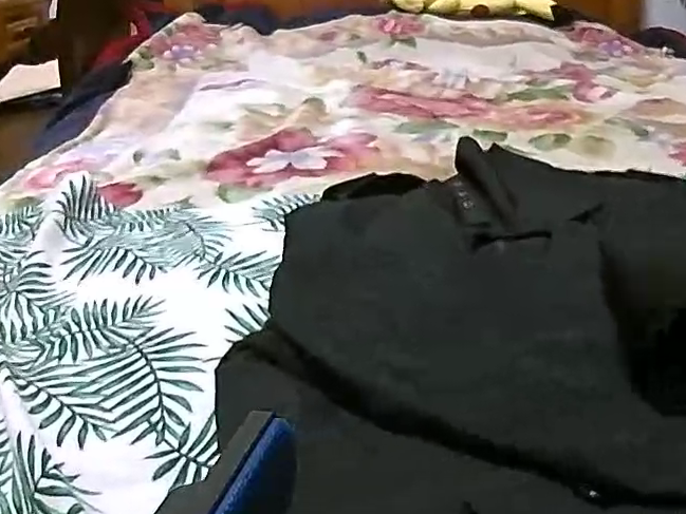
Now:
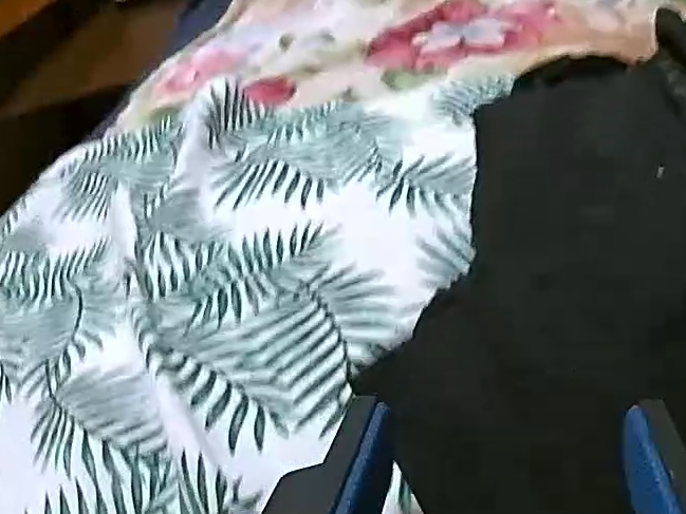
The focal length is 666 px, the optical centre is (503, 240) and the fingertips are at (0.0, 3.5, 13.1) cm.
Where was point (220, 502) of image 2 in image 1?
[43, 480]
